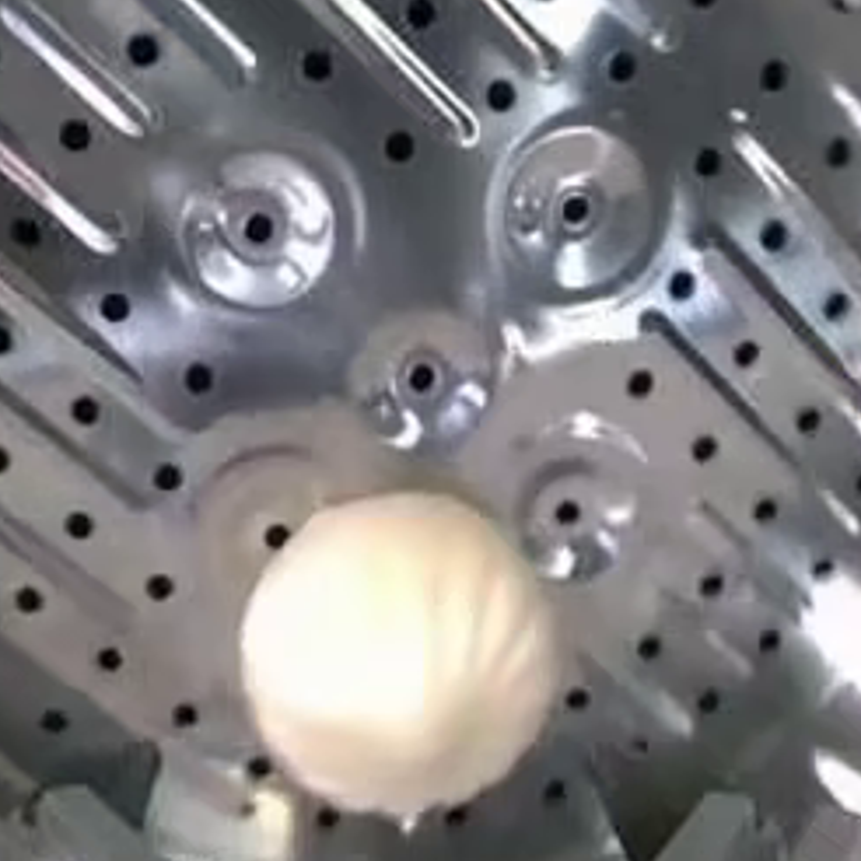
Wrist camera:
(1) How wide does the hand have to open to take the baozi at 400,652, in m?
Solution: 0.074 m
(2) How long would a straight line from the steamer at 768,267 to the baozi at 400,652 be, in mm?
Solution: 126 mm
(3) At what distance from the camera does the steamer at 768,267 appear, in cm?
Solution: 26.9 cm
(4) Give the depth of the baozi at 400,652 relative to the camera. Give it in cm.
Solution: 24.9 cm
